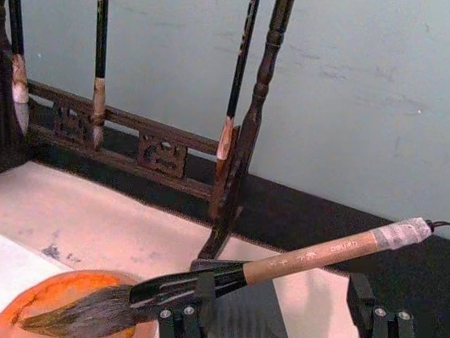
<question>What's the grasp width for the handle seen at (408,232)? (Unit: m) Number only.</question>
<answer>0.013</answer>
